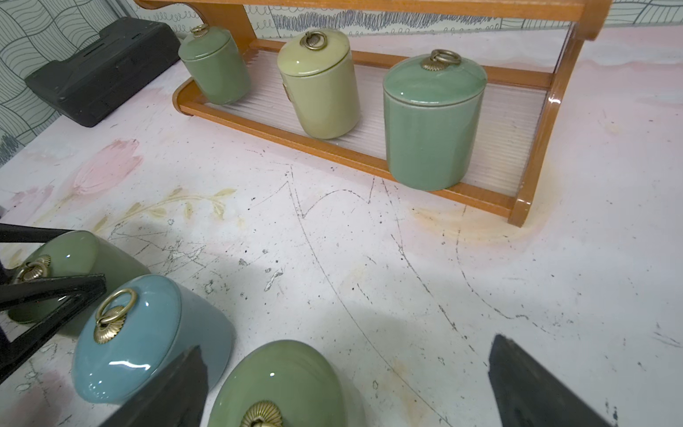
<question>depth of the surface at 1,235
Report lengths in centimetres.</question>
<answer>25.5 centimetres</answer>
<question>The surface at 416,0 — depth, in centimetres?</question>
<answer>19.2 centimetres</answer>
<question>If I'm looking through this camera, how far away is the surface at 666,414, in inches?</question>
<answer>7.2 inches</answer>
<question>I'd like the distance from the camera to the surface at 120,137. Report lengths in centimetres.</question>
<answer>48.6 centimetres</answer>
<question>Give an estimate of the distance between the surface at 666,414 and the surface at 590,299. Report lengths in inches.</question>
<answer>2.6 inches</answer>
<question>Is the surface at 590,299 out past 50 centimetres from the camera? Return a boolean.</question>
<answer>false</answer>
